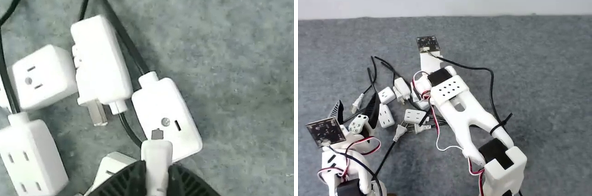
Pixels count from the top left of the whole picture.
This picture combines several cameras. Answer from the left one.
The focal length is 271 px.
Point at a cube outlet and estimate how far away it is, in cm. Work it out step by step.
Location: (38, 76)
Endpoints: (14, 89), (74, 64)
Size in the image = √((74 − 14)² + (89 − 64)²) = 65 px
Real size ≈ 4.6 cm
Distance from the camera = focal length × real size / size in the image = 271 × 4.6 / 65 = 19.2 cm
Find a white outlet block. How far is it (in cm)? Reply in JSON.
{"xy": [173, 112], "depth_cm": 17.1}
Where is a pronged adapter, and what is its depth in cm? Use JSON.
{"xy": [99, 58], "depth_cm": 16.9}
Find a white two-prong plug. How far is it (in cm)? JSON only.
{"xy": [156, 155], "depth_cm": 13.4}
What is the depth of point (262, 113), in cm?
17.7
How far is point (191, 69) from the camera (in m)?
0.182
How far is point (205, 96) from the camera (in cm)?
18.2
